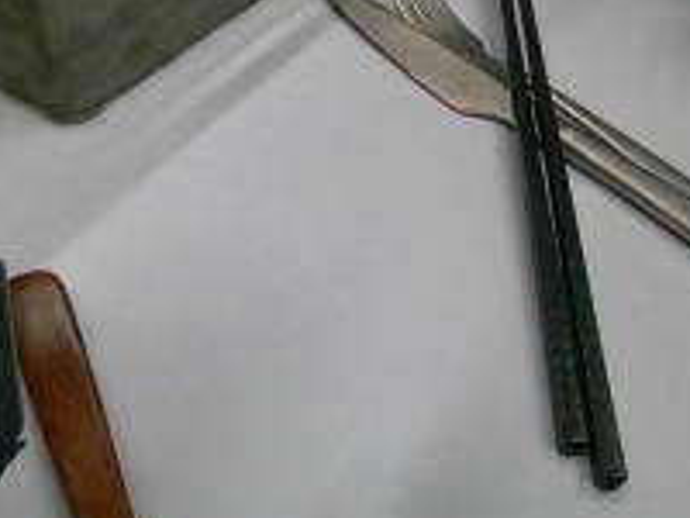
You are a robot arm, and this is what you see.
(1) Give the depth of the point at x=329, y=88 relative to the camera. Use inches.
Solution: Somewhere near 10.3 in.
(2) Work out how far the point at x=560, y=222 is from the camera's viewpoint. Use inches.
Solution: It's about 8.7 in away.
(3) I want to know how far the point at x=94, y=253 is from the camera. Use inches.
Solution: The point at x=94, y=253 sits about 7.9 in away.
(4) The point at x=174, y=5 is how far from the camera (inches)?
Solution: About 9.6 in.
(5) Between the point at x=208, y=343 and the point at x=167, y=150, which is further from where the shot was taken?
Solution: The farther one is the point at x=167, y=150.
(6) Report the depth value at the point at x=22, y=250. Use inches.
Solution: It's 7.8 in away.
